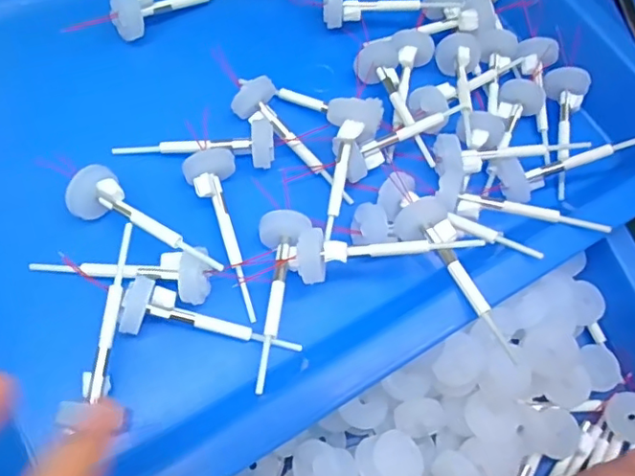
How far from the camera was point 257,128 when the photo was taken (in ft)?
0.75

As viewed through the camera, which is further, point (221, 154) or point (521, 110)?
point (521, 110)

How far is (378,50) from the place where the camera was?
0.26 m

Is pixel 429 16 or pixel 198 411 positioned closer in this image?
pixel 198 411

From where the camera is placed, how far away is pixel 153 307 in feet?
0.66

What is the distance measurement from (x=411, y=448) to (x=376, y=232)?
91 millimetres

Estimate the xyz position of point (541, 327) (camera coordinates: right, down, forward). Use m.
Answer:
(0.095, 0.038, 0.242)

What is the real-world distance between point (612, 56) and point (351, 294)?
17.0cm

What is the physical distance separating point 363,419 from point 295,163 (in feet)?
0.37

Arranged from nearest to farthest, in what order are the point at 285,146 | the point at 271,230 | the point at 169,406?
the point at 169,406, the point at 271,230, the point at 285,146

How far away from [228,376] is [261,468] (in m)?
0.06

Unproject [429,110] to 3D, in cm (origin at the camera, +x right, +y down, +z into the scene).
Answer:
(5.0, -5.7, 25.0)

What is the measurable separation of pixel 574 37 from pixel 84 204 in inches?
9.39

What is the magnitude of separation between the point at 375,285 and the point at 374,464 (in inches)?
2.81

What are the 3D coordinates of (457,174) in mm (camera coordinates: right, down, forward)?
(58, -26, 235)

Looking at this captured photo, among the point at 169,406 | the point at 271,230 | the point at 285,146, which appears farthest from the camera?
the point at 285,146

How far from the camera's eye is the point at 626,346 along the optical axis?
0.884ft

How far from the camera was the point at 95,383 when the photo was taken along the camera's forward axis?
0.19 metres

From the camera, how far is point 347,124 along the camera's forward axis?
0.721 feet

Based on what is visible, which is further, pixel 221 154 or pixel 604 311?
pixel 604 311

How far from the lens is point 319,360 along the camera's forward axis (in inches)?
8.29

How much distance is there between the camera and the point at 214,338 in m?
0.21

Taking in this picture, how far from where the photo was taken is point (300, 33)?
0.28 m
